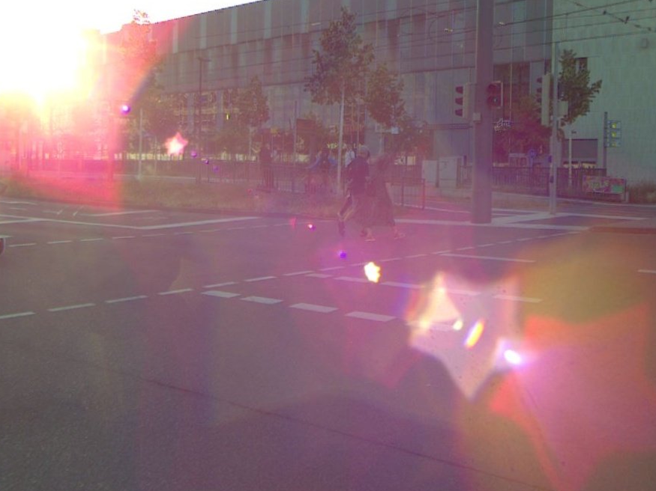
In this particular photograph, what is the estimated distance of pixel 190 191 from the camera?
986 inches

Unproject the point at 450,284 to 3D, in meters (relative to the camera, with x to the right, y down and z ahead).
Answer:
(1.44, 0.43, 9.31)

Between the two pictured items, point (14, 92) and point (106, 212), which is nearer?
point (106, 212)

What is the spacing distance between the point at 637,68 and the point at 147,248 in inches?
1827

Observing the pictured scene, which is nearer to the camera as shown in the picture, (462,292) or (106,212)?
(462,292)

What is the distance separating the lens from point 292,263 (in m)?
10.9

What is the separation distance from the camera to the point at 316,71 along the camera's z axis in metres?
21.2

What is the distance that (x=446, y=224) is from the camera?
16593mm

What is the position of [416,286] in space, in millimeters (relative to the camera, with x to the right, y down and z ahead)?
(1014, 451, 9069)

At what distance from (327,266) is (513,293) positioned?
2853 millimetres

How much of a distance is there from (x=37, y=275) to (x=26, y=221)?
8.02 m

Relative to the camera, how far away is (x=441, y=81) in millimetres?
60507

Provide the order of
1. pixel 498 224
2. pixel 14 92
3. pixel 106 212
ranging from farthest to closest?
pixel 14 92 > pixel 106 212 > pixel 498 224

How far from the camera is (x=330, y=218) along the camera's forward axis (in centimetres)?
1793

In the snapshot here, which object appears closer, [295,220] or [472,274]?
[472,274]

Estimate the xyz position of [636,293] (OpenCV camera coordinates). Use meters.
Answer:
(3.40, 0.48, 8.92)

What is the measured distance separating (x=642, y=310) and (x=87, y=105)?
184 ft

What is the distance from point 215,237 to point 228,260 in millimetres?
3001

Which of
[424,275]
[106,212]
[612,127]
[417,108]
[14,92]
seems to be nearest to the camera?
[424,275]

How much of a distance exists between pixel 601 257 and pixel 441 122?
5010 cm

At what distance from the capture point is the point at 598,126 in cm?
5287

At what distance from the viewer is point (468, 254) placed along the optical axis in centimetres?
1190

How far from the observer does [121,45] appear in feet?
87.7
